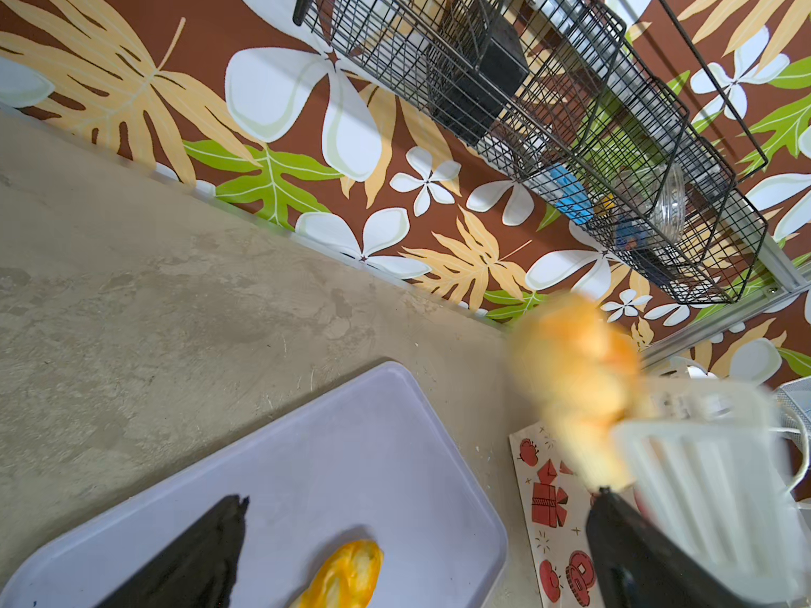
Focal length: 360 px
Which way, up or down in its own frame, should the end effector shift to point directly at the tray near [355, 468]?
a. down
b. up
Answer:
a.
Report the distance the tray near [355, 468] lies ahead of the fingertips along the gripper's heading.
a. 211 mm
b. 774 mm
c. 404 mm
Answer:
a.
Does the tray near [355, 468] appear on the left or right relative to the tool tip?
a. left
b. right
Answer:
a.
